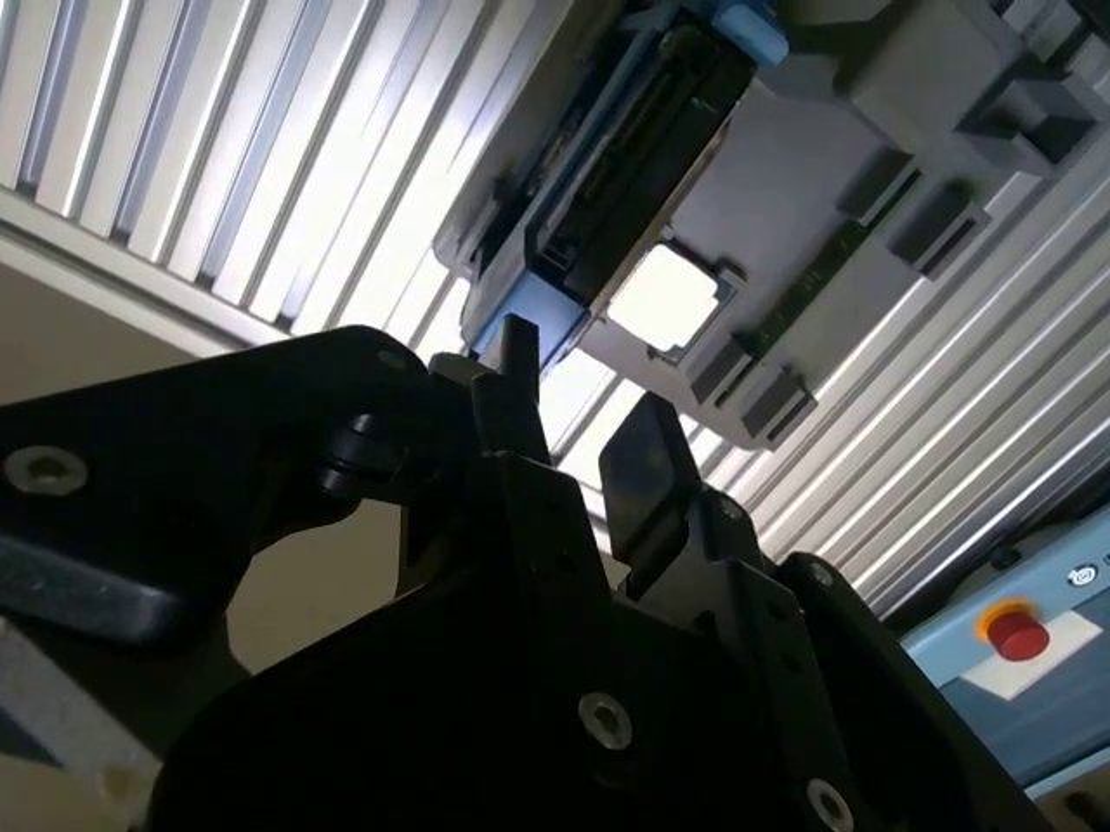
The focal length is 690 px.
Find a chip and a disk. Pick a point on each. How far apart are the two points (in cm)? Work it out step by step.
Chip: pixel (665, 295), depth ≈ 31.7 cm
Disk: pixel (616, 165), depth ≈ 16.4 cm
Gap in the image plane ≈ 3.7 cm
Depth gap = 31.7 - 16.4 = 15.3 cm
Straight-line distance = sqrt(gap in the image plane^2 + depth gap^2) = sqrt(3.7^2 + 15.3^2) = 15.7 cm
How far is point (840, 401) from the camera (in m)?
0.38
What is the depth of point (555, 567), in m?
0.08
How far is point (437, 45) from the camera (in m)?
0.28
